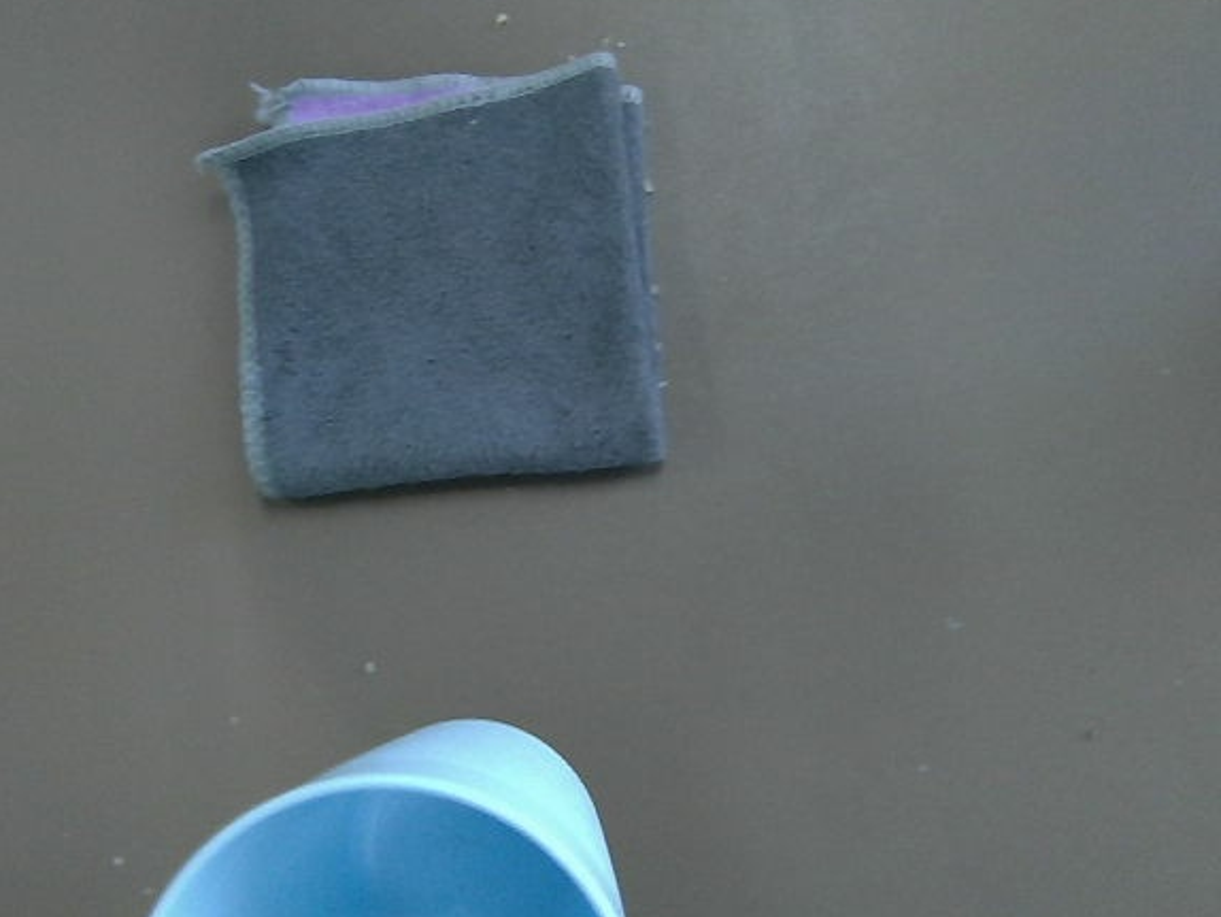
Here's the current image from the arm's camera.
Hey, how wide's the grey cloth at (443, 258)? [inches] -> 4.9 in wide.
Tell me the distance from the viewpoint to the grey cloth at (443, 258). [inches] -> That's 11.7 in.
